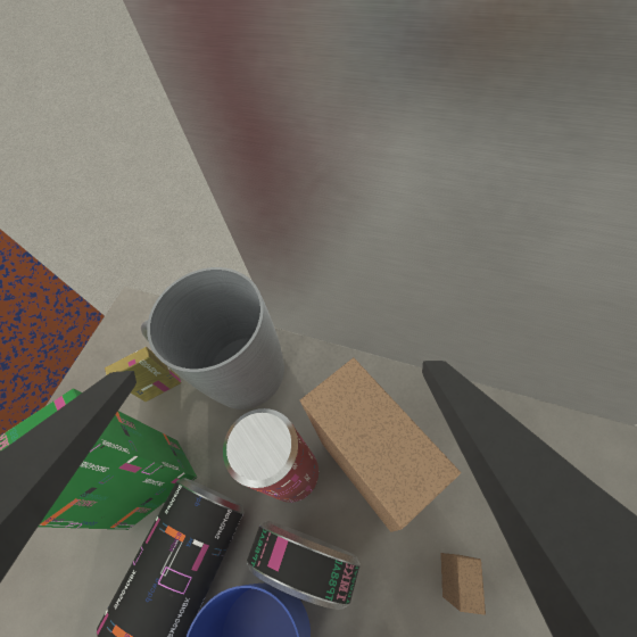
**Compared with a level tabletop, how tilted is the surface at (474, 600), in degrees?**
0 deg

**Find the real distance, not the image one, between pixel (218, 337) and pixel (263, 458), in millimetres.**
205 millimeters

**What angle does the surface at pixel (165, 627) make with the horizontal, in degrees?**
45 deg

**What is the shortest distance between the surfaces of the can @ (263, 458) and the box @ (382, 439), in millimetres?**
13 millimeters

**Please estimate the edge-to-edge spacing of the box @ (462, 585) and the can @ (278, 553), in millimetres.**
67 millimeters

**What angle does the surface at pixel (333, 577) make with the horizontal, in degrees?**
41 deg

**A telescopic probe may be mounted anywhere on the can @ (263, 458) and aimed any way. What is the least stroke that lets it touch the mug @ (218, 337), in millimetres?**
44 millimeters

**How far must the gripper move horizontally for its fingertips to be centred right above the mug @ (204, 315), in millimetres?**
154 millimeters

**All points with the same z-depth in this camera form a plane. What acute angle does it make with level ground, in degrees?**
29 deg

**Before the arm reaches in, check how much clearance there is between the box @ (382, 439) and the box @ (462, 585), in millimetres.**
38 millimeters

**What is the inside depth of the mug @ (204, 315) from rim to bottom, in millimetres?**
126 millimeters

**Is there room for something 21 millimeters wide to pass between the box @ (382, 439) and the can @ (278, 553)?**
yes

